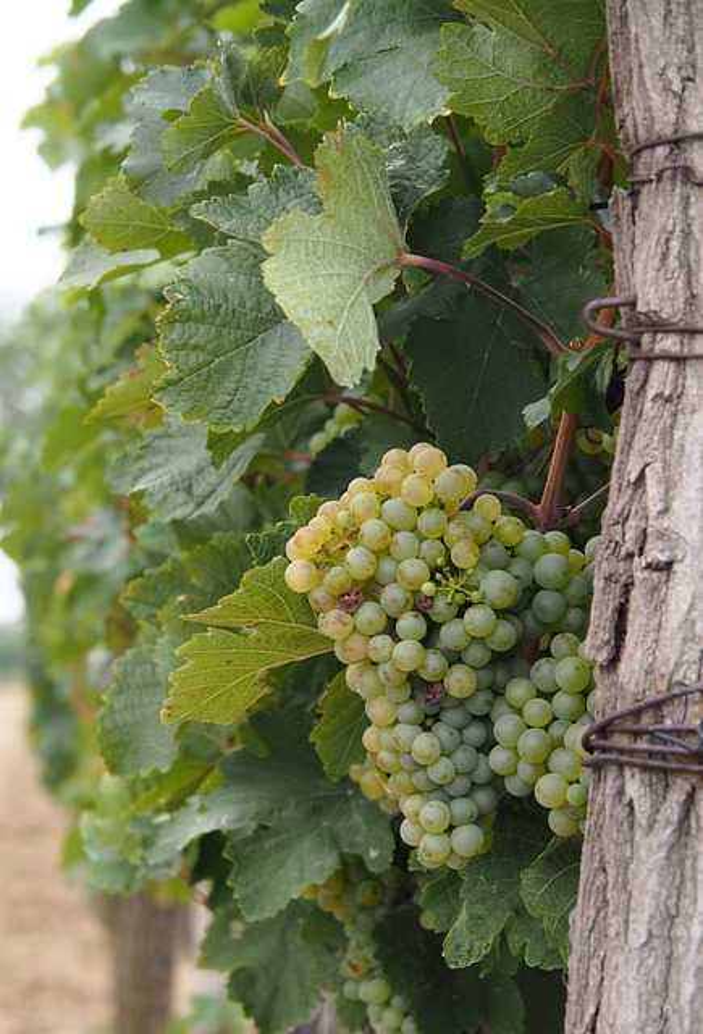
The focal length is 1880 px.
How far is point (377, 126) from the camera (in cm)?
83.1
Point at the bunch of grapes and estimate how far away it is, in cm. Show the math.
Pixel: (454, 650)
Endpoints: (387, 453), (490, 844)
Apparent size = √((490 - 387)² + (844 - 453)²) = 404 px
Real size ≈ 16.6 cm
Depth = focal length · real size / apparent size = 1880 · 16.6 / 404 = 77.2 cm
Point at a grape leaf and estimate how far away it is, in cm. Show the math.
Pixel: (340, 256)
Endpoints: (330, 372), (346, 133)
Apparent size = √((346 - 330)² + (372 - 133)²) = 240 px
Real size ≈ 9.8 cm
Depth = focal length · real size / apparent size = 1880 · 9.8 / 240 = 76.8 cm
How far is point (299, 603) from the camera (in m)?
0.801
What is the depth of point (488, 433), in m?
0.861
